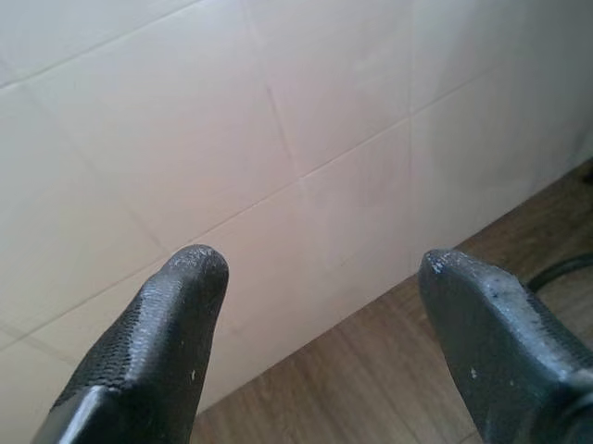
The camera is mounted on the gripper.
### In terms of depth, which comes first from the camera: the spot at pixel x=205, y=209 or the spot at pixel x=556, y=211? Reply in plain English.
Of the spot at pixel x=205, y=209 and the spot at pixel x=556, y=211, the one in front from the camera's view is the spot at pixel x=205, y=209.

### Straight-line distance, the spot at pixel x=358, y=149 to the spot at pixel x=259, y=251? Reply in plain English.
The actual distance between the spot at pixel x=358, y=149 and the spot at pixel x=259, y=251 is close to 8.1in.

### From where the camera stands, is the spot at pixel x=65, y=31 or the spot at pixel x=278, y=174 closer? Reply in plain English.
Between the spot at pixel x=65, y=31 and the spot at pixel x=278, y=174, the one more in the foreground is the spot at pixel x=65, y=31.

### Depth reading at the spot at pixel x=259, y=251? Reply in plain English.
The spot at pixel x=259, y=251 has a depth from the camera of 22.1in.

### In three-dimensional space, how far apart are the spot at pixel x=278, y=174 and the spot at pixel x=205, y=209? Reply in plain English.
As the crow flies, the spot at pixel x=278, y=174 to the spot at pixel x=205, y=209 is 4.1in.

### Along the viewing direction, how far away is the spot at pixel x=100, y=360? Reply in plain English.
The camera sees the spot at pixel x=100, y=360 at a depth of 2.3in.

### Could you estimate how far the spot at pixel x=358, y=149 is from the camera? Reply in plain English.
In this image, the depth of the spot at pixel x=358, y=149 is roughly 20.9in.

